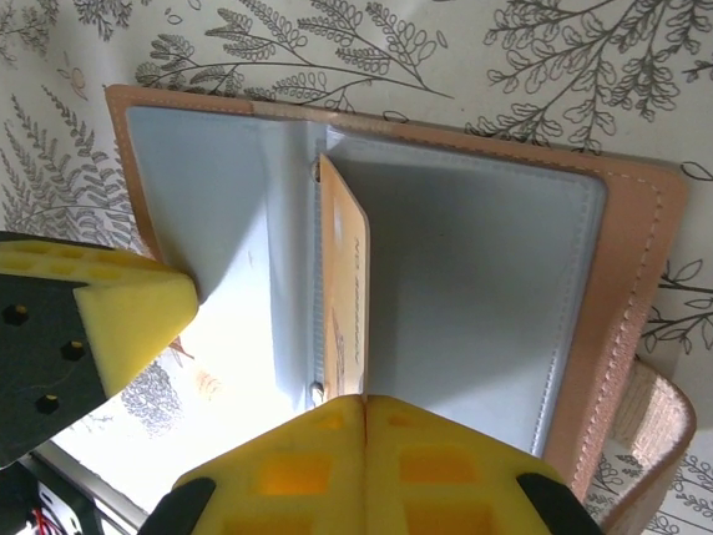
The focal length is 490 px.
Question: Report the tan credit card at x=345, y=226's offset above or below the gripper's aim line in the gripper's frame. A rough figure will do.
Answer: 3 cm up.

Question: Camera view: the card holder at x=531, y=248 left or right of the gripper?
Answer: Right.

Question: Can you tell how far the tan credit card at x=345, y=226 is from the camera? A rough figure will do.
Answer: Approximately 11 cm.

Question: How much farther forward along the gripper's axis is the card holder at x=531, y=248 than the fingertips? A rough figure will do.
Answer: Approximately 2 cm.

